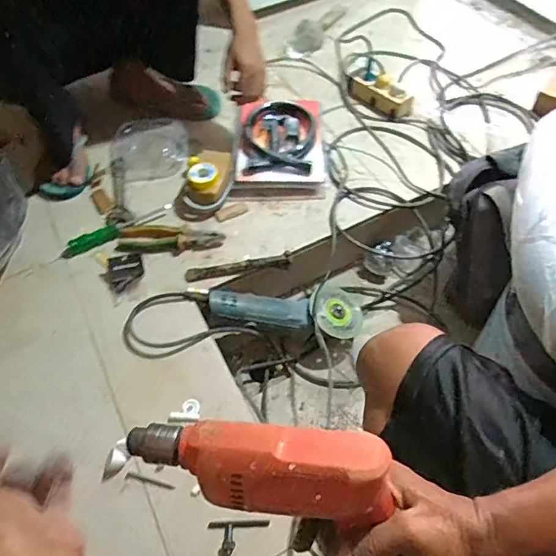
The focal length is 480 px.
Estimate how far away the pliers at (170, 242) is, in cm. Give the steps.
Edges: (119, 237), (222, 242)
Physical size across the view ≈ 18.4 cm
Size in pixels = sqrt((222 - 119)^2 + (242 - 237)^2) = 103 px
Depth = focal length * physical size / size in pixels = 480 * 18.4 / 103 = 85.7 cm
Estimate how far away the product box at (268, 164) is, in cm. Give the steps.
Edges: (278, 101), (278, 195)
Physical size across the view ≈ 19.2 cm
Size in pixels = 195 - 101 = 94 px
Depth = focal length * physical size / size in pixels = 480 * 19.2 / 94 = 98.0 cm
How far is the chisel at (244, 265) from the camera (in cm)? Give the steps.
Edges: (184, 277), (291, 258)
Physical size across the view ≈ 18.7 cm
Size in pixels = sqrt((291 - 184)^2 + (277 - 258)^2) = 109 px
Depth = focal length * physical size / size in pixels = 480 * 18.7 / 109 = 82.3 cm
